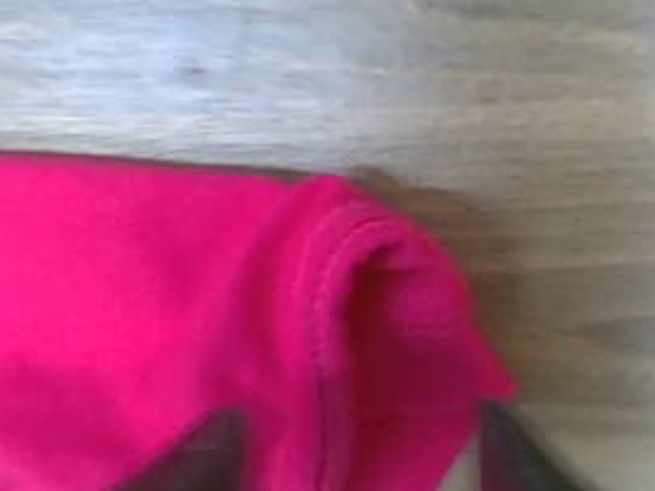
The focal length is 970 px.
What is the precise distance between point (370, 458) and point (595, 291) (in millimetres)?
51

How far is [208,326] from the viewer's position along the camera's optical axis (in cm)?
17.6

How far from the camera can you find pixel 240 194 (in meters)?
0.18

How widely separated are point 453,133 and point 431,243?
0.02m

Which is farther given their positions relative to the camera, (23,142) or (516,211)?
(23,142)

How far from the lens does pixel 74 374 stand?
18.9 centimetres

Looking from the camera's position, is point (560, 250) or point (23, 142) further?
point (23, 142)

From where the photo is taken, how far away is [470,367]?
17.0 centimetres

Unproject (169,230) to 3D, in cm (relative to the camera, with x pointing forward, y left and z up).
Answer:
(17.9, 2.8, 0.2)

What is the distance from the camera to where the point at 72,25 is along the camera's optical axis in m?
0.18

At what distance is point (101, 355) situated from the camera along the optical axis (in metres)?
0.19

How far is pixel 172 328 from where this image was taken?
0.18 meters

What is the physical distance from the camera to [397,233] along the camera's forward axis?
0.16 meters

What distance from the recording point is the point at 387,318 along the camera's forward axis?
166mm

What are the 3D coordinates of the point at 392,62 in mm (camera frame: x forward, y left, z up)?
(168, -11, 31)

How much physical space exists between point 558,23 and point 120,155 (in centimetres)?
8.3

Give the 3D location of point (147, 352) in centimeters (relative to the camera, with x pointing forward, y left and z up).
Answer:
(18.4, 3.4, -2.0)

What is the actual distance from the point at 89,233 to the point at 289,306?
0.04 m

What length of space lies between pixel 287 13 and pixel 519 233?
0.06 meters

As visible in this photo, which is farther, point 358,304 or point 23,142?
point 23,142

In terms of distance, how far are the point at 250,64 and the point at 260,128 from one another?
0.037ft
